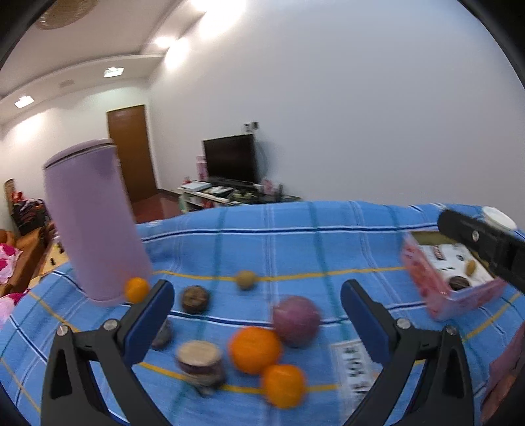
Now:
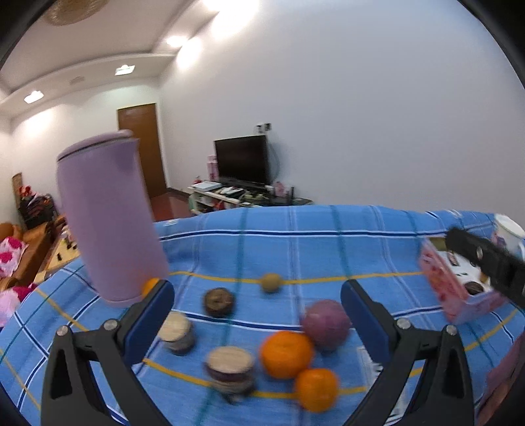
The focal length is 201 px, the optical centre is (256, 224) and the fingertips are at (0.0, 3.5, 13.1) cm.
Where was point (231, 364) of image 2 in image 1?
[199, 357]
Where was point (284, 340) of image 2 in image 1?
[253, 336]
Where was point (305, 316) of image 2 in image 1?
[273, 312]
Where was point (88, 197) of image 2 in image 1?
[73, 203]
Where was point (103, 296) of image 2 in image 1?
[90, 296]
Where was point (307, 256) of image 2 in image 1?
[284, 253]
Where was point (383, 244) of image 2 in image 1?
[362, 239]
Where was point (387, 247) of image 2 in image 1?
[367, 242]
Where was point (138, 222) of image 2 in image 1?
[121, 225]
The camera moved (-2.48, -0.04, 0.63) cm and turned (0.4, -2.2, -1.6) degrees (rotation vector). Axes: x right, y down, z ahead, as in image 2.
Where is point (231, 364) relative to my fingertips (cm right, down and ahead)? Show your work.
Match in image 1: (199, 357)
Lens distortion: too large to triangulate
Depth ≈ 12.5 cm
Right of the camera ≈ -1.9 cm
Down from the camera ≈ 10.6 cm
Offset = (right, down, depth) - fingertips = (-1.9, 10.6, 12.5) - (0.0, 3.5, 13.1) = (-1.9, 7.1, -0.6) cm
If I closed now, would that point be between the fingertips? no
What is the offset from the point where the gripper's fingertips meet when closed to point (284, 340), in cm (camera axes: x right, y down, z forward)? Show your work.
Match in image 1: (253, 336)
Lens distortion: too large to triangulate
Depth ≈ 14.7 cm
Right of the camera ≈ 2.3 cm
Down from the camera ≈ 9.7 cm
Offset = (right, down, depth) - fingertips = (2.3, 9.7, 14.7) - (0.0, 3.5, 13.1) = (2.3, 6.2, 1.6) cm
If I closed now, would that point be between the fingertips? no
